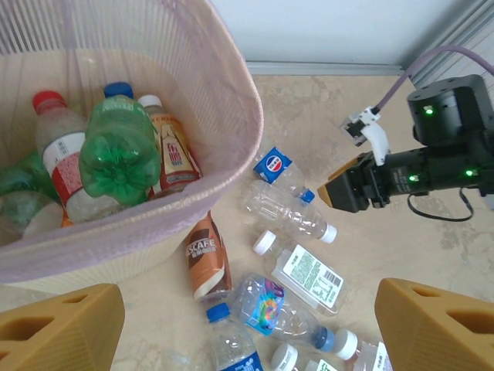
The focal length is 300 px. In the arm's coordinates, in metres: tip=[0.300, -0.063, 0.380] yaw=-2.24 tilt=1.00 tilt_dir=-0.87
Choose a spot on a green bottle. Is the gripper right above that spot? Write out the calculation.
Green bottle: pixel (119, 158)
Where the gripper would land: (161, 336)
Offset right in the picture ≈ -0.064 m
Offset up in the picture ≈ 0.106 m
Picture right, in the arm's axes = (cos(yaw), sin(yaw)) = (cos(-2.24), sin(-2.24)) = (-0.620, -0.784)
Picture up, in the arm's axes = (-sin(yaw), cos(yaw)) = (0.784, -0.620)
Move = offset right × picture right + offset up × picture up = -0.064 × (-0.620, -0.784) + 0.106 × (0.784, -0.620) = (0.123, -0.016) m
Target = tip + move = (0.300, -0.063) + (0.123, -0.016) = (0.423, -0.079) m
Length of the move = √(0.123² + (-0.016)²) = 0.124 m
Lined up (within 0.02 m)? 0.124 ≥ 0.02, so no
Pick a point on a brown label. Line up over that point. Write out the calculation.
Brown label: pixel (210, 274)
Where the gripper would land: (161, 336)
Offset right in the picture ≈ 0.048 m
Offset up in the picture ≈ 0.071 m
Picture right, in the arm's axes = (cos(yaw), sin(yaw)) = (cos(-2.24), sin(-2.24)) = (-0.620, -0.784)
Picture up, in the arm's axes = (-sin(yaw), cos(yaw)) = (0.784, -0.620)
Move = offset right × picture right + offset up × picture up = 0.048 × (-0.620, -0.784) + 0.071 × (0.784, -0.620) = (0.026, -0.082) m
Target = tip + move = (0.300, -0.063) + (0.026, -0.082) = (0.326, -0.145) m
Length of the move = √(0.026² + (-0.082)²) = 0.086 m
Lined up before moving (within 0.02 m)? 0.086 ≥ 0.02, so no
